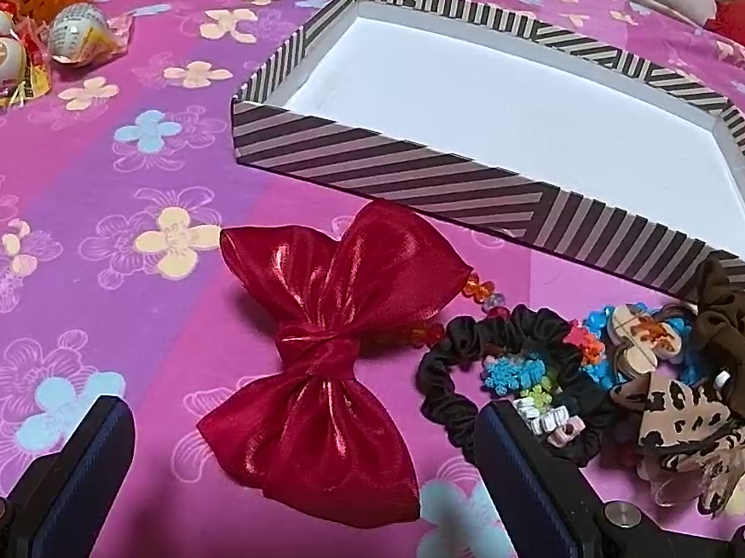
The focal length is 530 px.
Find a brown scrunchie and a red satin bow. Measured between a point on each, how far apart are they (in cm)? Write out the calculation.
Brown scrunchie: pixel (738, 356), depth ~ 15.1 cm
Red satin bow: pixel (308, 436), depth ~ 15.1 cm
Offset across the image ~ 16.9 cm
Depth offset = 15.1 - 15.1 = 0.0 cm
Straight-line distance = sqrt(offset across the image**2 + depth offset**2) = sqrt(16.9**2 + 0.0**2) = 16.9 cm
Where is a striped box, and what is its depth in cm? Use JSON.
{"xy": [312, 148], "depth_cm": 23.7}
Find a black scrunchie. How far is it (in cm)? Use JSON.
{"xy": [525, 332], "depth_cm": 17.4}
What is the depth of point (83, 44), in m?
0.31
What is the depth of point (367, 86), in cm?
31.7
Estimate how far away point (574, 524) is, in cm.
7.1
